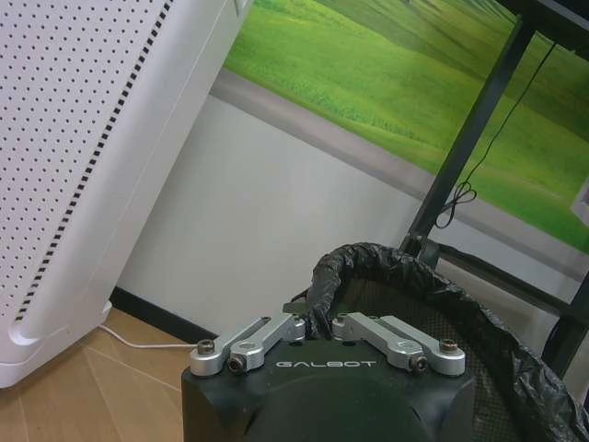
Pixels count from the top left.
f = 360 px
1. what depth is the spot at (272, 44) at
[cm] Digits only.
102.8
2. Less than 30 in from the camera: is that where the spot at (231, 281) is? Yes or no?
No.
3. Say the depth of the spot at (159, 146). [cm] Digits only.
67.5
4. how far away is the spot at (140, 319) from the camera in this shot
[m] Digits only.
1.058
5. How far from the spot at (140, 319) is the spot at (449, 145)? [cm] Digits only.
104.1
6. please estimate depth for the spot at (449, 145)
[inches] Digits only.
41.7
